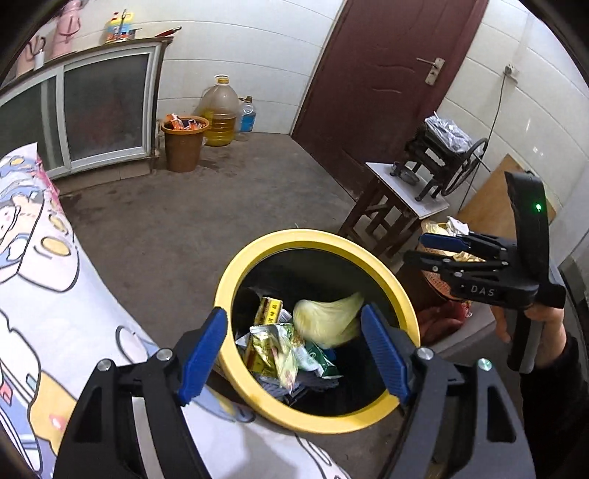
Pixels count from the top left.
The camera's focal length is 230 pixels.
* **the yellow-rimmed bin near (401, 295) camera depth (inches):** 12.2
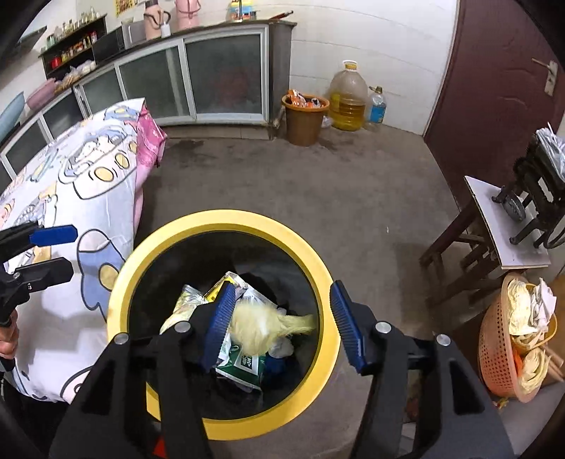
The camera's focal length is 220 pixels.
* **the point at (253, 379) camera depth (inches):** 10.8
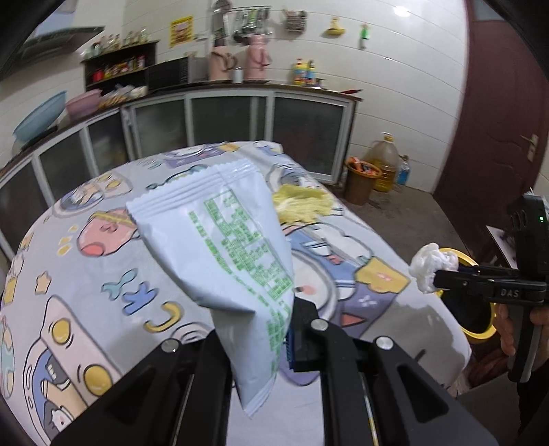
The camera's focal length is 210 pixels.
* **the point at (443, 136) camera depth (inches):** 54.0
